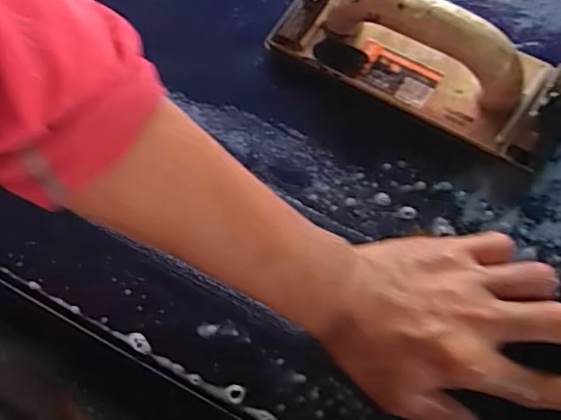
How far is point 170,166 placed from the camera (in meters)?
0.30

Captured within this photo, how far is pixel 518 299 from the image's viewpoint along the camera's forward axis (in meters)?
0.34

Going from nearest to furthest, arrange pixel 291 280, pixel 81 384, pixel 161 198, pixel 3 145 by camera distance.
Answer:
pixel 3 145 → pixel 161 198 → pixel 291 280 → pixel 81 384

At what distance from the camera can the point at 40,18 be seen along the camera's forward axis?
0.25 meters

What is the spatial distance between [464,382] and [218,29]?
34.8 centimetres

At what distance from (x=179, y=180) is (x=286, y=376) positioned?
0.583ft

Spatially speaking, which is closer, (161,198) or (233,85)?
(161,198)

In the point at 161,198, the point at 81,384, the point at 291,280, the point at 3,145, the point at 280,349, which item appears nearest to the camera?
the point at 3,145

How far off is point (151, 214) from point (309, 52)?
23.2 centimetres

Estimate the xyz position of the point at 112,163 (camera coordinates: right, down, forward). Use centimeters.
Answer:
(-8.3, -2.3, 28.0)

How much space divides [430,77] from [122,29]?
25.2 centimetres

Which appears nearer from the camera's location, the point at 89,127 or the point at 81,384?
the point at 89,127

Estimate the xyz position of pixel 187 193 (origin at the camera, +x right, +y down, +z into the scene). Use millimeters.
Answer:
(-50, -9, 302)

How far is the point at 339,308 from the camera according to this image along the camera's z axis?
0.33m

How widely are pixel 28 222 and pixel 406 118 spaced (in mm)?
324

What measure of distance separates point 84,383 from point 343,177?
26.4cm

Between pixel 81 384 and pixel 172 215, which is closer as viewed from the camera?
pixel 172 215

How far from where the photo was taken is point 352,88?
0.46 meters

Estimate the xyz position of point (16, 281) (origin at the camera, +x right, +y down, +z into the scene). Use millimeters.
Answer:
(-223, 60, 466)

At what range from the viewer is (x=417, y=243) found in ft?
1.23

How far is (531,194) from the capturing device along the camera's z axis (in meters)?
0.43

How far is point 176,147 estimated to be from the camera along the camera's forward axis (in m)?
0.30

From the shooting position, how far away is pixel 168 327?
427 millimetres
